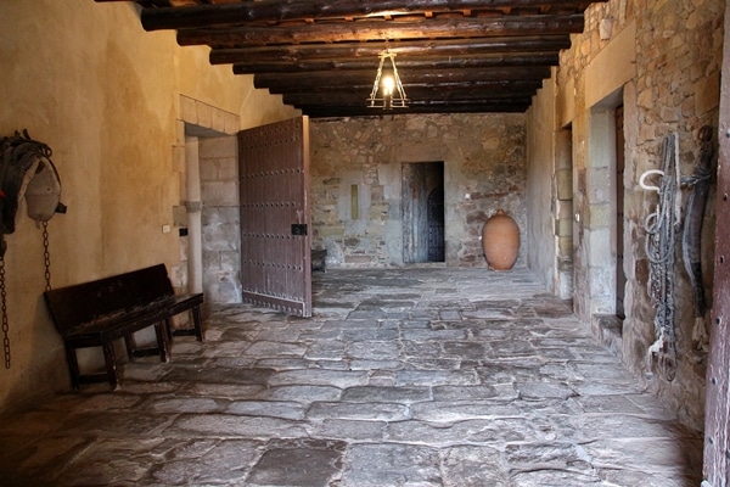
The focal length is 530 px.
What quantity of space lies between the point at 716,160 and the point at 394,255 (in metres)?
6.98

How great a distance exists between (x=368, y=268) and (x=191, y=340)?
5.03m

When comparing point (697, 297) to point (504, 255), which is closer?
point (697, 297)

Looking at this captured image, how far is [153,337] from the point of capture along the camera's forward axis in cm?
431

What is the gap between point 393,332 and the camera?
4.48 m

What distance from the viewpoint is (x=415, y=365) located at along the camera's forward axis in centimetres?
356

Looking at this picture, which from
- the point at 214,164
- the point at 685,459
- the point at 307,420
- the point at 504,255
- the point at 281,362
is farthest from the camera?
the point at 504,255

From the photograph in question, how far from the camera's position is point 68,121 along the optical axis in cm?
331

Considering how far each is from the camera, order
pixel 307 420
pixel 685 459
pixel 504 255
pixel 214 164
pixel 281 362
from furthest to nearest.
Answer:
pixel 504 255 → pixel 214 164 → pixel 281 362 → pixel 307 420 → pixel 685 459

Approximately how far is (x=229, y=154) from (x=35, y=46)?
9.47 feet

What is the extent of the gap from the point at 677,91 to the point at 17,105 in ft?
11.5

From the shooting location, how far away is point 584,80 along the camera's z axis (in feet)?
15.0

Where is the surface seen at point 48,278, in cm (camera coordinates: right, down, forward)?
(-188, 21, 316)

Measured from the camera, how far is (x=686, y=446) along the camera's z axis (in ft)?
7.60

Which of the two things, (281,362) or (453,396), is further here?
(281,362)

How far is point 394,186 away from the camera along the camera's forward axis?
9172 millimetres

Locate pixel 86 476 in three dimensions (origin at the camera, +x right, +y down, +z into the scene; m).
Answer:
(-1.13, 0.95, 2.17)

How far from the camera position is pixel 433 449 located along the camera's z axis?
232 cm

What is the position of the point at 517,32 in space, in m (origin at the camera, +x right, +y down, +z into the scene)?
(1.33, -1.84, 4.65)

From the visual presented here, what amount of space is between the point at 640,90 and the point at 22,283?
12.3 ft

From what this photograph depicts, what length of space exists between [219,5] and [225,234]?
101 inches

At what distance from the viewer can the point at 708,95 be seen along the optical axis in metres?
2.41

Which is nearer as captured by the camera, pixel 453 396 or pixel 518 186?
pixel 453 396
